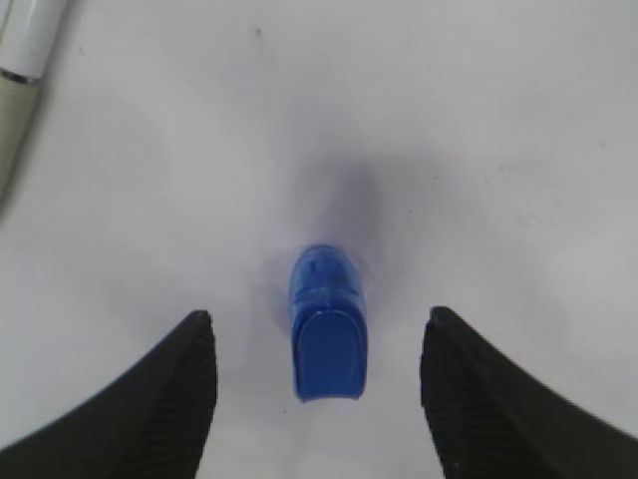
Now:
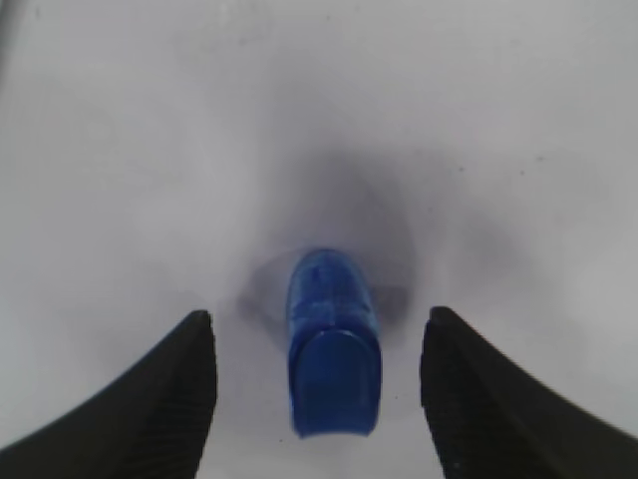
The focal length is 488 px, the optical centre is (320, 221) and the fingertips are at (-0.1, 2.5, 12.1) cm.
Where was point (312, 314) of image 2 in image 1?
[311, 298]
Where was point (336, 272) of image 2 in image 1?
[330, 265]
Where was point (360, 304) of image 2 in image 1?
[350, 290]
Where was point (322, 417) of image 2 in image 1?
[320, 383]
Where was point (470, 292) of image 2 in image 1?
[449, 280]
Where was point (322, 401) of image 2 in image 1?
[320, 369]
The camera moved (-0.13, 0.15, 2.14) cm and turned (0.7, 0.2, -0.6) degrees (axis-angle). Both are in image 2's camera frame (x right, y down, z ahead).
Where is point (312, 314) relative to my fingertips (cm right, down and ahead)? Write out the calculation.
Match in image 1: (311, 298)
Lens distortion: small
Without the rotation = (311, 298) rotated by (-0.7, -0.2, 0.6) degrees = (308, 304)
Parallax in y = 304 − 314 = -10 px
Pixels from centre = 304 − 221 = 83 px
Depth = (focal length × move down − pixels from centre × move ahead) / parallax = (488 × 0.15 − 83 × 2.14) / (-10) = (73.2 − 177.62) / (-10) = -104.42 / (-10) = 10.4 cm
Right of the camera = (x − centre x) × depth / focal length = (312 − 320) × 10.4 / 488 = -0.2 cm
Down from the camera = (y − centre y) × depth / focal length = (314 − 221) × 10.4 / 488 = 2.0 cm
From the fingertips = (right, down, depth) − fingertips = (-0.2, 2.0, 10.4) − (-0.1, 2.5, 12.1) = (-0.1, -0.5, -1.7) cm
Between the fingers? maybe
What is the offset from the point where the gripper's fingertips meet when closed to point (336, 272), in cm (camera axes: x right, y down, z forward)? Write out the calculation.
Match in image 1: (330, 265)
Lens distortion: small
Without the rotation = (330, 265) rotated by (-0.7, -0.2, 0.6) degrees = (328, 271)
Parallax in x = 328 − 336 = -8 px, too small to triangulate
Estimated depth ≈ 11.2 cm
Right of the camera = (x − centre x) × depth / focal length = (336 − 320) × 11.2 / 488 = 0.4 cm
Down from the camera = (y − centre y) × depth / focal length = (272 − 221) × 11.2 / 488 = 1.2 cm
From the fingertips = (right, down, depth) − fingertips = (0.4, 1.2, 11.2) − (-0.1, 2.5, 12.1) = (0.5, -1.3, -0.9) cm
Between the fingers? maybe
